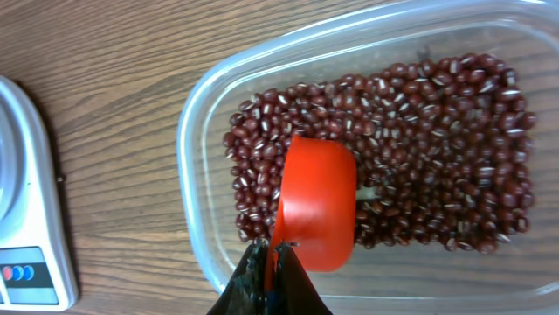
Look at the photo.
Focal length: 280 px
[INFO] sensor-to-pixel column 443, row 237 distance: 137mm
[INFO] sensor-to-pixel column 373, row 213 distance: 150mm
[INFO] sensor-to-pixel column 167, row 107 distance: 215mm
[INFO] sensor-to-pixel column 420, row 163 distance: 138mm
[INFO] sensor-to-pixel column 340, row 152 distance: 133mm
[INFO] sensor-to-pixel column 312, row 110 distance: 145mm
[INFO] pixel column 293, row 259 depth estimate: 80mm
